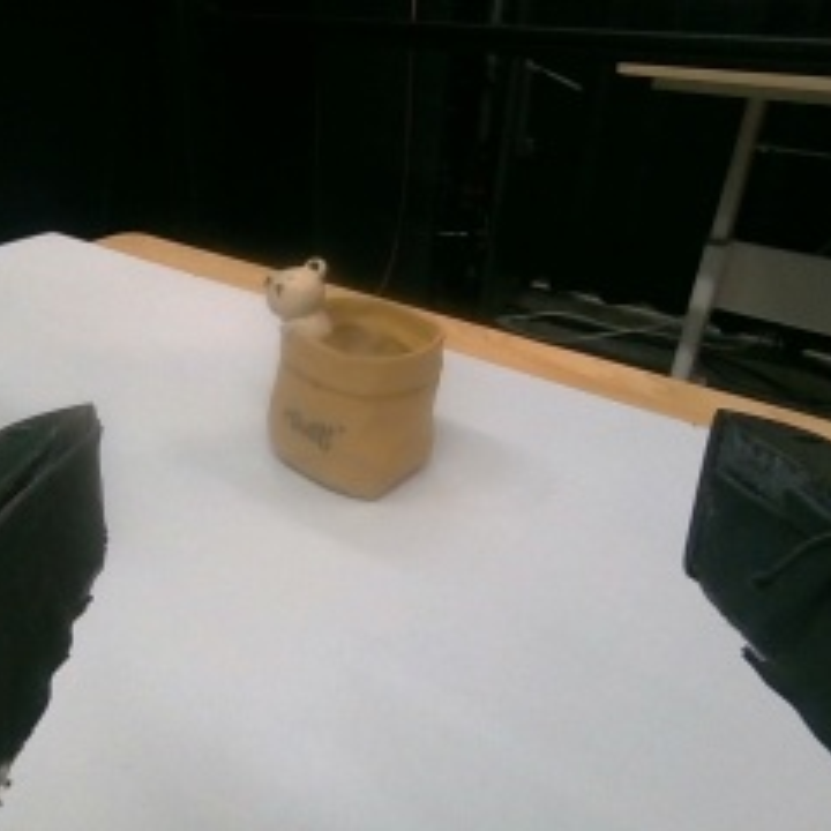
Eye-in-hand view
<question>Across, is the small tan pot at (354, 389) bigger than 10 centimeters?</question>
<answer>No</answer>
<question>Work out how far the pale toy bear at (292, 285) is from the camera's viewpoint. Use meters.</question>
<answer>Looks like 0.342 meters.</answer>
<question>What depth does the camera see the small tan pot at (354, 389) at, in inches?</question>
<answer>I'd estimate 13.2 inches.</answer>
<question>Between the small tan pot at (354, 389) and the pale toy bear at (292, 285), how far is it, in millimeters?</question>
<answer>The distance is about 55 millimeters.</answer>
